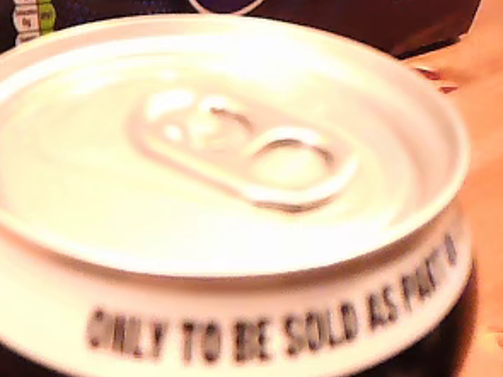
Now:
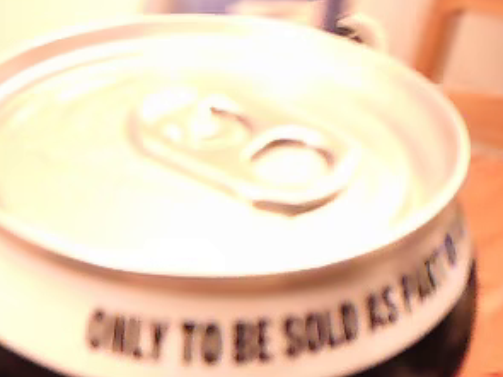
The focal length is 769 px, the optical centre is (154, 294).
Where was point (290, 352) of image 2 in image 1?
moved
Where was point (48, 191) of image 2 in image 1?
moved
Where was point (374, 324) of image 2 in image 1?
moved
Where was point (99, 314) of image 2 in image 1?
moved
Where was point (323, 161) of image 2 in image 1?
moved
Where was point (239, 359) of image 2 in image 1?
moved
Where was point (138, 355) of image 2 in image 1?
moved
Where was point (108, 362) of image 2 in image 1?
moved
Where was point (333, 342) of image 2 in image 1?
moved
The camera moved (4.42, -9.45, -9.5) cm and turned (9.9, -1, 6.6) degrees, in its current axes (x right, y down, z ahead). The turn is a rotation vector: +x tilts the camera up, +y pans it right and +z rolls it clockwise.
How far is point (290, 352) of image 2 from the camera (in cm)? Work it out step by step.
In image 1: it moved, so can't triangulate
Depth ≈ 6.5 cm
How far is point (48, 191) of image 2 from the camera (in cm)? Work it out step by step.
In image 1: it moved, so can't triangulate
Depth ≈ 7.3 cm
